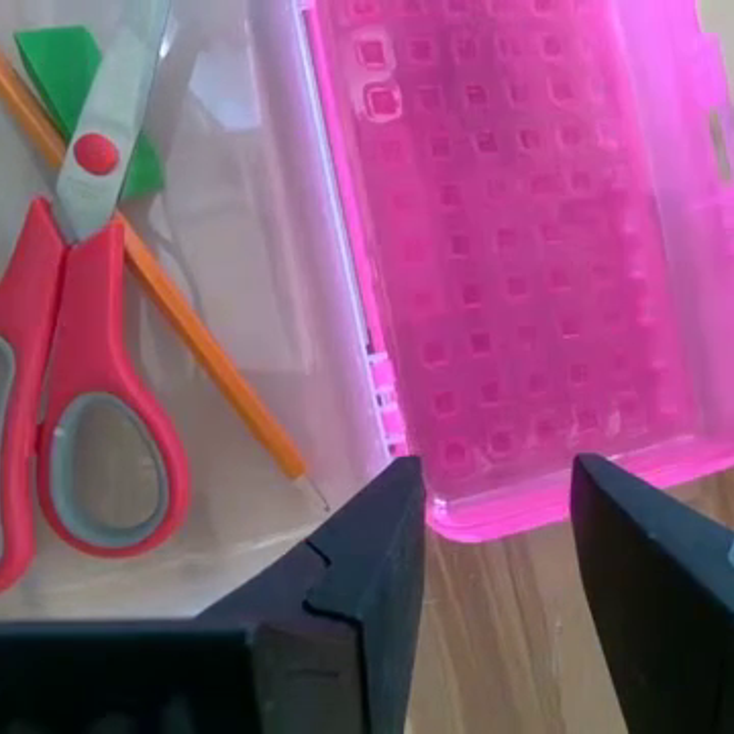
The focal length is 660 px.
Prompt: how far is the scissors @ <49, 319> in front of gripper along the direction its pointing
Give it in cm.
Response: About 6.7 cm

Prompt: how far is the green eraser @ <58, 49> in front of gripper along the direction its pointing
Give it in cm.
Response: About 10.8 cm

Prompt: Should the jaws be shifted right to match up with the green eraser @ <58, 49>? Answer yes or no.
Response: No

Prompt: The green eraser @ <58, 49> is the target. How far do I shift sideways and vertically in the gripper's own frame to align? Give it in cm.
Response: 11.9 cm to the left and 7.5 cm up

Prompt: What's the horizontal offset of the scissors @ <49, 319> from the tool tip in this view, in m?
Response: 0.111 m to the left

